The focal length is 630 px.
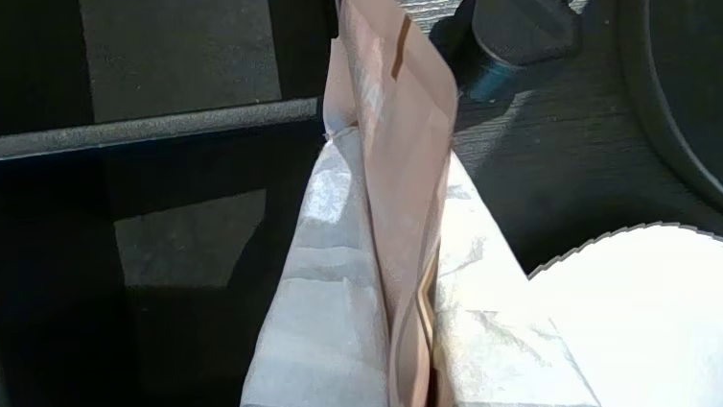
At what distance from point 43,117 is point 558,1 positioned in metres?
0.136

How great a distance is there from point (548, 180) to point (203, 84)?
4.45 inches

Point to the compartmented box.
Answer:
(133,133)

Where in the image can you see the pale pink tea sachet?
(403, 109)

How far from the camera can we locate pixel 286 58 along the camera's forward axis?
0.187m

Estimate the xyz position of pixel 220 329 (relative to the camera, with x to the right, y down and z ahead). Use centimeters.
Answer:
(-4.5, 4.0, 19.5)

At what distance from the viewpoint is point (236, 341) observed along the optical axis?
19.7 centimetres

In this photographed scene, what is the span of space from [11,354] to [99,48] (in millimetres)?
98

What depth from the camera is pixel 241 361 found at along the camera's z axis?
198 mm

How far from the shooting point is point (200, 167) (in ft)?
0.616

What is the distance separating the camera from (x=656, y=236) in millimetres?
201

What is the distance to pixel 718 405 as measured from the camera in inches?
8.41

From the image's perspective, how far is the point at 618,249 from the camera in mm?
204

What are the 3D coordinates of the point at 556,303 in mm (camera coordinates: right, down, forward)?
(65, 34, 215)

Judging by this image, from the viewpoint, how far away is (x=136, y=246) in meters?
0.190

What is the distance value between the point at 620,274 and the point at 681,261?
19 millimetres
